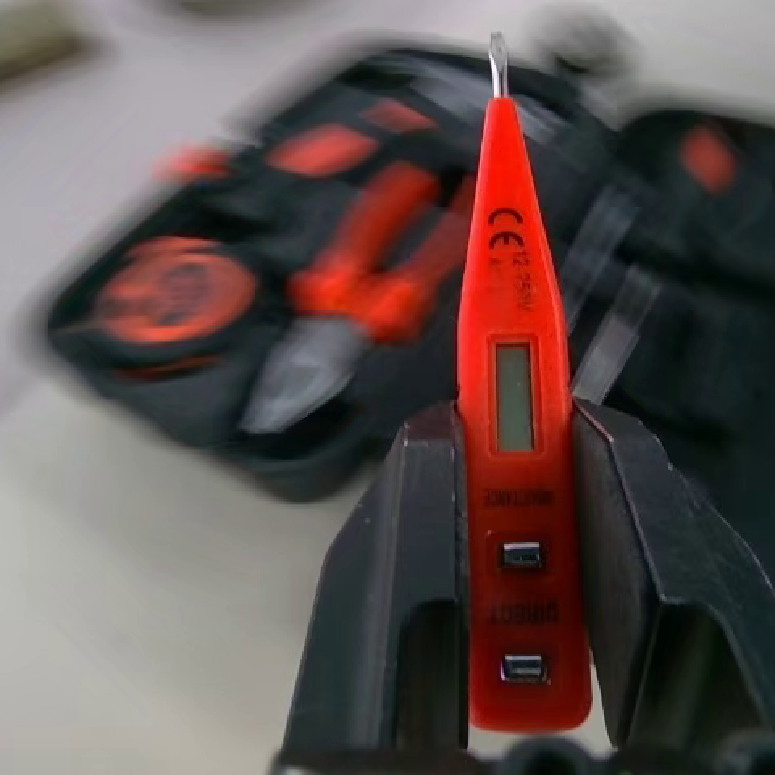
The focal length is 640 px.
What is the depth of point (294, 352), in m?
0.212
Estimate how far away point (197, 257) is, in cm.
23.7
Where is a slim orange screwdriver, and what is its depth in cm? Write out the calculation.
Position in the image: (512, 362)
Edges: (459, 385), (569, 380)
Size in the image = √((569 − 459)² + (385 − 380)²) = 110 px
Real size ≈ 1.6 cm
Depth = focal length × real size ÷ size in the image = 640 × 1.6 ÷ 110 = 9.3 cm
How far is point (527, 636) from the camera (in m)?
0.082
